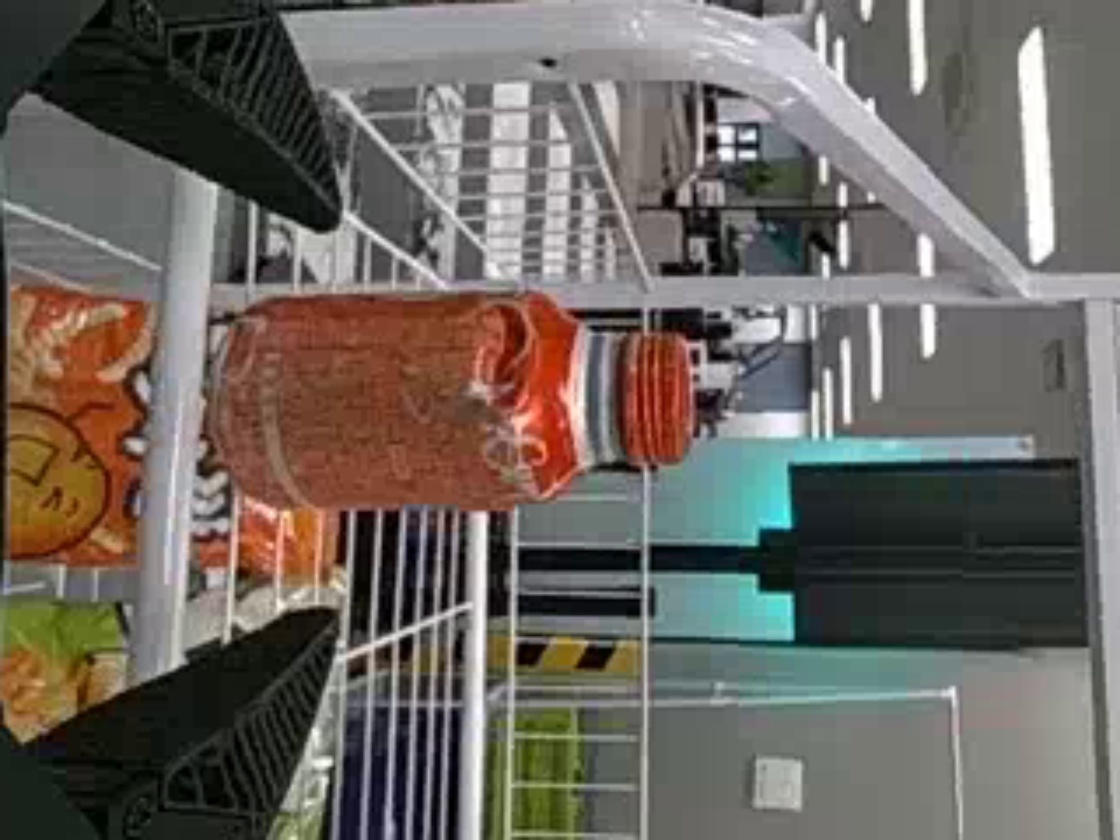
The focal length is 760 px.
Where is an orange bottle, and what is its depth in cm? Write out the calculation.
Location: (407, 400)
Edge pixels: (211, 402), (691, 402)
Size in the image = 691 − 211 = 480 px
Actual size ≈ 12.9 cm
Depth = focal length × actual size ÷ size in the image = 760 × 12.9 ÷ 480 = 20.4 cm
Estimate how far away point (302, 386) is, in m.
0.199
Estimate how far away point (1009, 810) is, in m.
1.871
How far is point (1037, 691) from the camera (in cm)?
189.9
